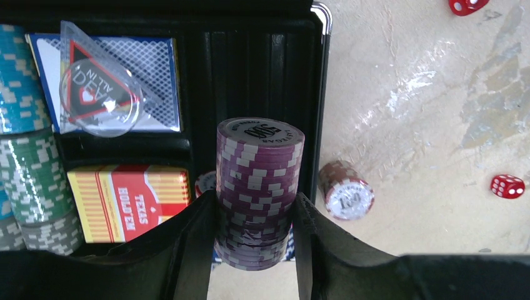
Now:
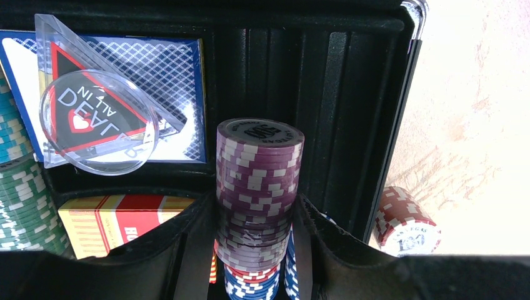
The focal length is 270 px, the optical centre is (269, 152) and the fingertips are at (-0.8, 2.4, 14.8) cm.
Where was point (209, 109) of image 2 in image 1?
[182, 90]
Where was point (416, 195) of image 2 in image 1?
[359, 167]
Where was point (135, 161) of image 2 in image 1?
[125, 126]
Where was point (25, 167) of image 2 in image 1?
[45, 136]
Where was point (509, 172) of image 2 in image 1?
[435, 147]
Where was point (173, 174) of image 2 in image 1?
[156, 141]
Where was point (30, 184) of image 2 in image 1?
[47, 150]
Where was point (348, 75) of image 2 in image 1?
[287, 65]
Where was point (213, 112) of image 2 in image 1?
[185, 92]
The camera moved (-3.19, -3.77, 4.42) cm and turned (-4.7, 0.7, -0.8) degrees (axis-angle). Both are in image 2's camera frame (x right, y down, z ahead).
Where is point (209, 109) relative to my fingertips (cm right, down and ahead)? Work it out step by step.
In image 1: (182, 90)
Lens distortion: small
Corrected for the turn = (182, 90) rotated by (4.7, -0.7, 0.8) degrees = (177, 65)
Disparity in y = 65 − 109 = -44 px
Pixels from centre = 65 − 152 = -87 px
Depth = (focal length × move down − pixels from centre × move ahead) ÷ disparity = (270 × (-3.77) − (-87) × 4.42) ÷ (-44) = (-1017.9 − (-384.54)) ÷ (-44) = -633.36 ÷ (-44) = 14.4 cm
Right of the camera = (x − centre x) × depth ÷ focal length = (209 − 269) × 14.4 ÷ 270 = -3.2 cm
Down from the camera = (y − centre y) × depth ÷ focal length = (109 − 152) × 14.4 ÷ 270 = -2.3 cm
Offset = (right, down, depth) − fingertips = (-3.2, -2.3, 14.4) − (-0.8, 2.4, 14.8) = (-2.4, -4.7, -0.4) cm
Would closing now pinch that exact spot? no
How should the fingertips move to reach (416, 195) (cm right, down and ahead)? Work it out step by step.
In image 1: (359, 167)
Lens distortion: small
Corrected for the turn = (359, 167) rotated by (4.7, -0.7, 0.8) degrees = (355, 146)
Disparity in x = 355 − 416 = -61 px
Pixels from centre = 355 − 269 = 86 px
Depth = (focal length × move right − pixels from centre × move ahead) ÷ disparity = (270 × (-3.19) − 86 × 4.42) ÷ (-61) = (-861.3 − 380.12) ÷ (-61) = -1241.42 ÷ (-61) = 20.4 cm
Right of the camera ≈ 11.3 cm
Down from the camera ≈ 3.3 cm
Offset = (right, down, depth) − fingertips = (11.3, 3.3, 20.4) − (-0.8, 2.4, 14.8) = (12.1, 0.9, 5.6) cm
Would closing now pinch that exact spot? no
